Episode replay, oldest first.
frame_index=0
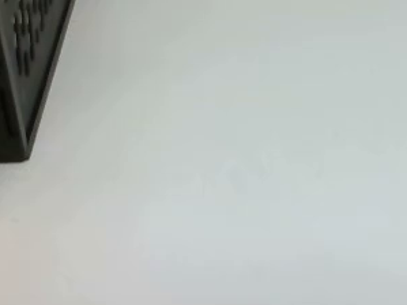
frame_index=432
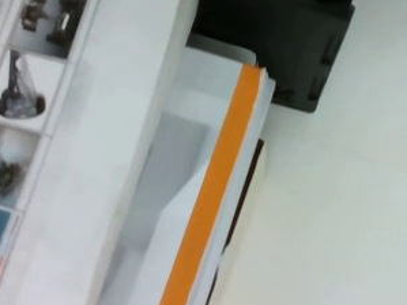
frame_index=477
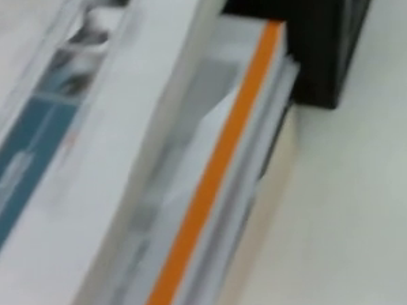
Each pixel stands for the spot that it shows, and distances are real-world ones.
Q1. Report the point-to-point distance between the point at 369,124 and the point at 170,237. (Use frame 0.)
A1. approximately 11.8 centimeters

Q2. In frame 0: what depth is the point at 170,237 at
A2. approximately 34.4 centimeters

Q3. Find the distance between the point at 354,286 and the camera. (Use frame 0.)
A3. approximately 32.1 centimeters

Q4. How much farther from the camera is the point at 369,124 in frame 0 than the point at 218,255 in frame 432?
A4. 8.8 centimeters

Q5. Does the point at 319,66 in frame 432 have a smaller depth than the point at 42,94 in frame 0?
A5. yep

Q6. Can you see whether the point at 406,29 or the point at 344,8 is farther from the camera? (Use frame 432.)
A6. the point at 406,29

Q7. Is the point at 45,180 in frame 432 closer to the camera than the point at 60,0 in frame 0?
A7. yep

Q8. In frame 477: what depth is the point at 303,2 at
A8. approximately 37.4 centimeters

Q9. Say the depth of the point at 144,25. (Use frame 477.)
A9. approximately 34.5 centimeters

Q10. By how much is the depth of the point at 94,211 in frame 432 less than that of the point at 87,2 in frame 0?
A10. 22.4 centimeters

